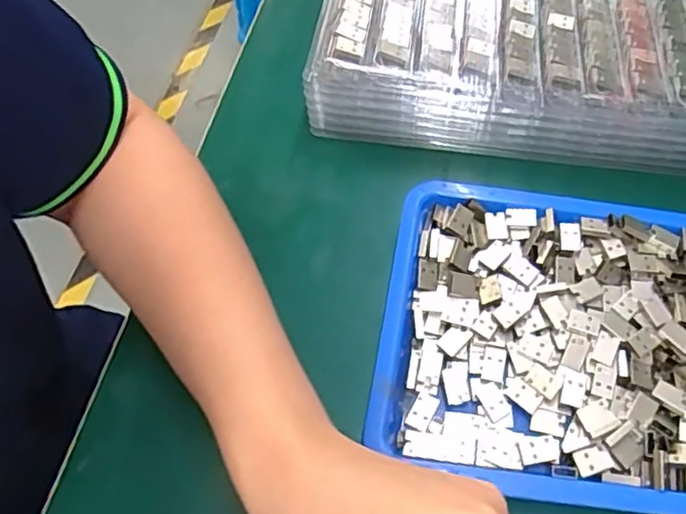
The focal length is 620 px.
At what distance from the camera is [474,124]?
0.389 meters

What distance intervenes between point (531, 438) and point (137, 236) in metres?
0.217

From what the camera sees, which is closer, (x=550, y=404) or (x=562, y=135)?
(x=550, y=404)

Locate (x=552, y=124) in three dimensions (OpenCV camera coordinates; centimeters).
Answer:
(13.3, -8.4, 37.2)

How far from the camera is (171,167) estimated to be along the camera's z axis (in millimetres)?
337

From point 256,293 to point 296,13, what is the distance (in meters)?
0.286

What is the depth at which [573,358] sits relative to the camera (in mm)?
326

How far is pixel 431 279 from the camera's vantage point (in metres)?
0.353

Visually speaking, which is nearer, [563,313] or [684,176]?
[563,313]

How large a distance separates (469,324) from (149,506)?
176 mm

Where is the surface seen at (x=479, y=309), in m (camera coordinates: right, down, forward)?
(0.077, 0.029, 0.340)

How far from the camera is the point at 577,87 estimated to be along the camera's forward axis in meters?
0.375

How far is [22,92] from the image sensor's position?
278mm

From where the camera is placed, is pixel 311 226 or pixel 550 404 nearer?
pixel 550 404

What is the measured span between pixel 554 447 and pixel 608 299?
9.0 cm

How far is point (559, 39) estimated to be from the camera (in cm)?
39.5

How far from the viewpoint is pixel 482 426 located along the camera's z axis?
320mm

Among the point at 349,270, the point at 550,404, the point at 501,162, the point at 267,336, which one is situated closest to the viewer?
the point at 267,336

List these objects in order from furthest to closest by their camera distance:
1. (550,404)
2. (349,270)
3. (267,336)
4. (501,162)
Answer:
(501,162)
(349,270)
(550,404)
(267,336)

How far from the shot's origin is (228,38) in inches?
67.08

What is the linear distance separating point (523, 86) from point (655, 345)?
17.8 centimetres

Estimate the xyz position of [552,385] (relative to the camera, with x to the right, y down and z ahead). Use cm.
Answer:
(11.1, 6.8, 31.9)

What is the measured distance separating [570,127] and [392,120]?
0.117m
